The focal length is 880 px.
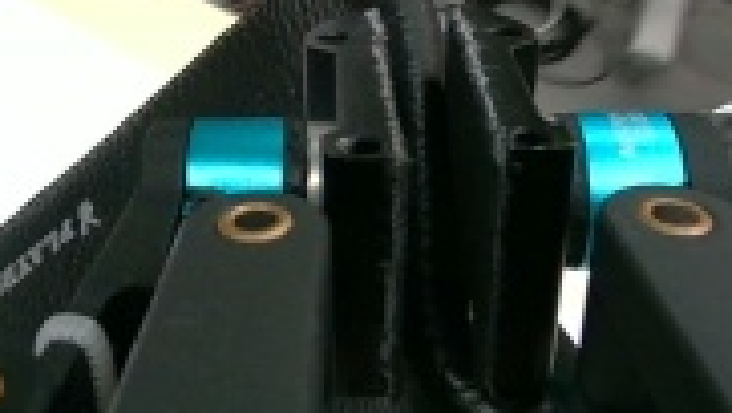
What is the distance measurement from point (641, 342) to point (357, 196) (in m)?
0.030

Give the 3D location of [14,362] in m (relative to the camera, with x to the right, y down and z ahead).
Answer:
(-0.025, 0.011, 0.062)

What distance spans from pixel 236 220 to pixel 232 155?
14 millimetres

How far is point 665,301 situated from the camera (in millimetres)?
68

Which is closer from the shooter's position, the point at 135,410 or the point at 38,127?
the point at 135,410

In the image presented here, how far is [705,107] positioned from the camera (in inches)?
55.80

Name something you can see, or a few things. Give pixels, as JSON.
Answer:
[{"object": "wallet", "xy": [297, 119]}]

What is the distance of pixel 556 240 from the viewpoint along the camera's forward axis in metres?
0.092

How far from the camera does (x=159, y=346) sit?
0.204 ft

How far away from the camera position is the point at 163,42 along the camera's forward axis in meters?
0.406

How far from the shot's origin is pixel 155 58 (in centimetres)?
38.2

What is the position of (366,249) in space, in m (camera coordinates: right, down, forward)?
(0.000, 0.004, 0.089)

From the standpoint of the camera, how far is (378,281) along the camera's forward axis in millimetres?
91

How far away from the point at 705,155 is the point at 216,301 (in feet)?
0.175

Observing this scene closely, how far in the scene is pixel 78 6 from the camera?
0.409 meters

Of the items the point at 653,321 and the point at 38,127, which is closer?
the point at 653,321

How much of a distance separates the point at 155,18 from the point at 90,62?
0.207 ft
